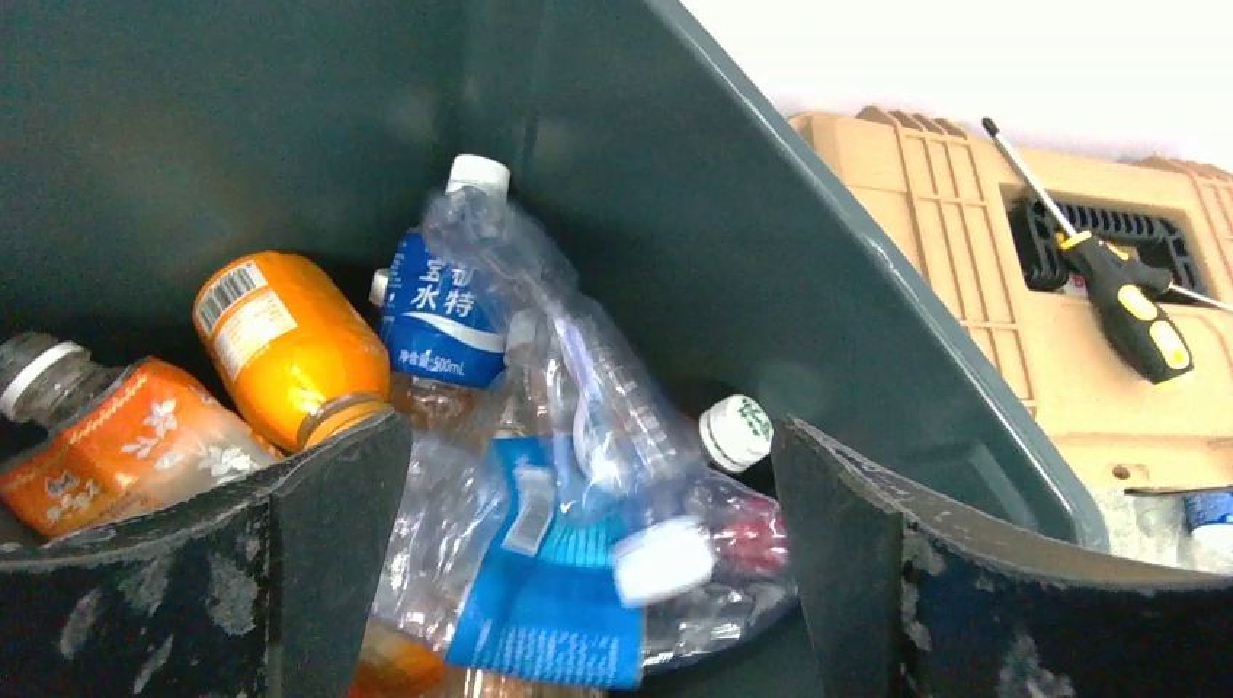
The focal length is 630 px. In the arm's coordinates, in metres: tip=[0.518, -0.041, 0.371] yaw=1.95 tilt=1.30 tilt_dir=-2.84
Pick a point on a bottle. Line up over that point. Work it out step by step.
Bottle: pixel (297, 352)
Where the gripper would land: (539, 488)
Error right in the picture ≈ -0.095 m
Error up in the picture ≈ 0.055 m
Picture right, in the arm's axes = (cos(yaw), sin(yaw)) = (cos(1.95), sin(1.95)) = (-0.370, 0.929)
Picture up, in the arm's axes = (-sin(yaw), cos(yaw)) = (-0.929, -0.370)
Move = error right * picture right + error up * picture up = -0.095 * (-0.370, 0.929) + 0.055 * (-0.929, -0.370) = (-0.016, -0.109) m
Target = tip + move = (0.518, -0.041) + (-0.016, -0.109) = (0.502, -0.150) m
Length of the move = sqrt((-0.016)^2 + (-0.109)^2) = 0.110 m
Lined up to begin with (within 0.02 m)? 0.110 >= 0.02, so no
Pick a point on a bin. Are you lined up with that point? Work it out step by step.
Bin: pixel (224, 130)
Where the gripper would land: (539, 488)
Error right in the picture ≈ -0.123 m
Error up in the picture ≈ 0.119 m
Picture right, in the arm's axes = (cos(yaw), sin(yaw)) = (cos(1.95), sin(1.95)) = (-0.370, 0.929)
Picture up, in the arm's axes = (-sin(yaw), cos(yaw)) = (-0.929, -0.370)
Move = error right * picture right + error up * picture up = -0.123 * (-0.370, 0.929) + 0.119 * (-0.929, -0.370) = (-0.065, -0.158) m
Target = tip + move = (0.518, -0.041) + (-0.065, -0.158) = (0.453, -0.199) m
Length of the move = sqrt((-0.065)^2 + (-0.158)^2) = 0.171 m
Lined up (within 0.02 m)? 0.171 >= 0.02, so no
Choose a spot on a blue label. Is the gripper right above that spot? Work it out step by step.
Blue label: pixel (442, 341)
Where the gripper would land: (539, 488)
Error right in the picture ≈ -0.041 m
Error up in the picture ≈ 0.078 m
Picture right, in the arm's axes = (cos(yaw), sin(yaw)) = (cos(1.95), sin(1.95)) = (-0.370, 0.929)
Picture up, in the arm's axes = (-sin(yaw), cos(yaw)) = (-0.929, -0.370)
Move = error right * picture right + error up * picture up = -0.041 * (-0.370, 0.929) + 0.078 * (-0.929, -0.370) = (-0.057, -0.067) m
Target = tip + move = (0.518, -0.041) + (-0.057, -0.067) = (0.461, -0.108) m
Length of the move = sqrt((-0.057)^2 + (-0.067)^2) = 0.088 m
Lined up (within 0.02 m)? 0.088 >= 0.02, so no
